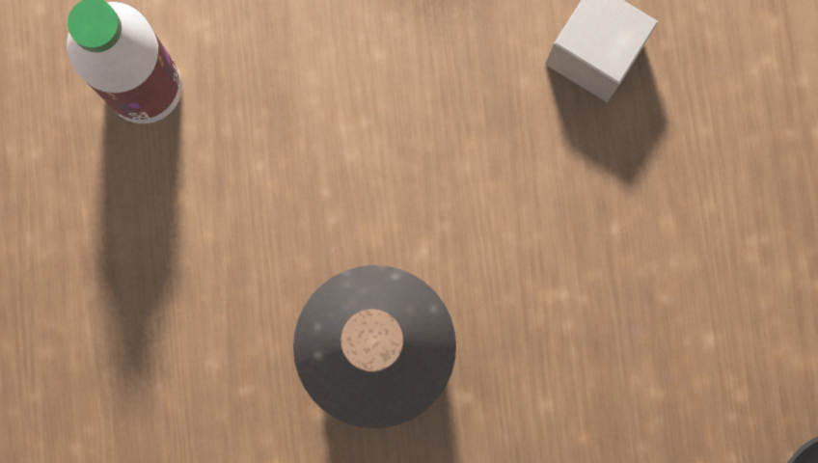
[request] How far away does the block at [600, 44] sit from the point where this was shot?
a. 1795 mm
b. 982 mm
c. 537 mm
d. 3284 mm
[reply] b
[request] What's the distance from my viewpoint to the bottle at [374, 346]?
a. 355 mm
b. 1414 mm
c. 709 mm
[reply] c
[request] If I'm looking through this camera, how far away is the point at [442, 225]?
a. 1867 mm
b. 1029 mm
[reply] b
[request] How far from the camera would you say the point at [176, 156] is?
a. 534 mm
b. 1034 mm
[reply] b
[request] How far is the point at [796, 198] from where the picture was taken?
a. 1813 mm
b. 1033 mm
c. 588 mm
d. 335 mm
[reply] b
